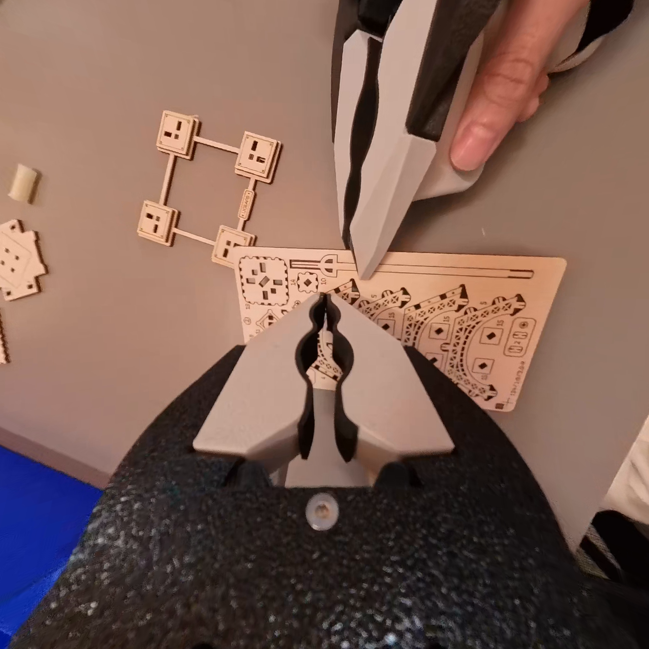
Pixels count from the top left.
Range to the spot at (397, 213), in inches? That's 5in.
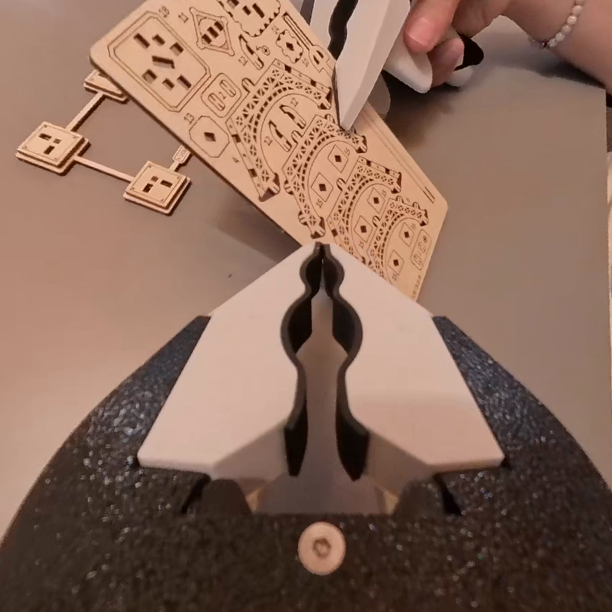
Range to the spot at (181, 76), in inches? That's 5in.
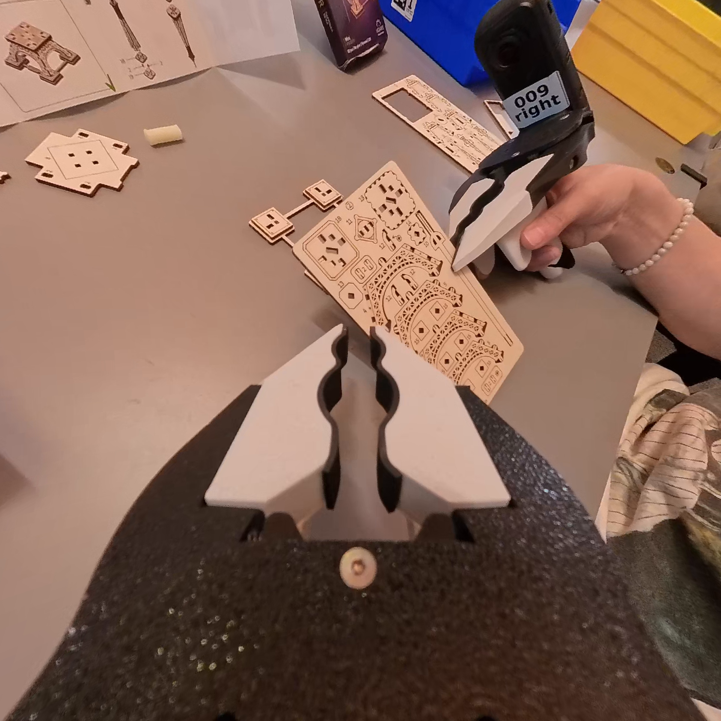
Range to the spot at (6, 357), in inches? That's 6in.
